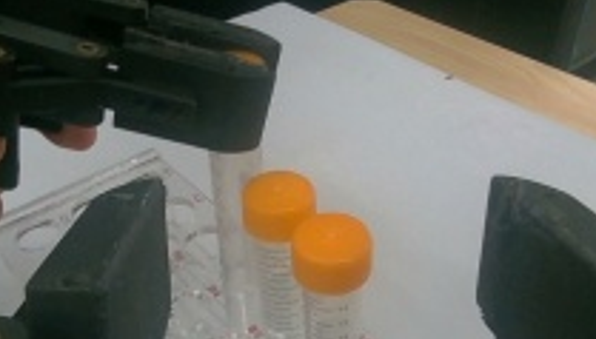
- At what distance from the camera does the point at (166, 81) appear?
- 6.3 inches.
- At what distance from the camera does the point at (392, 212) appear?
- 13.9 inches.
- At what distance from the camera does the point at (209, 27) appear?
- 7.3 inches.
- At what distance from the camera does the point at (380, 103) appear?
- 17.6 inches.
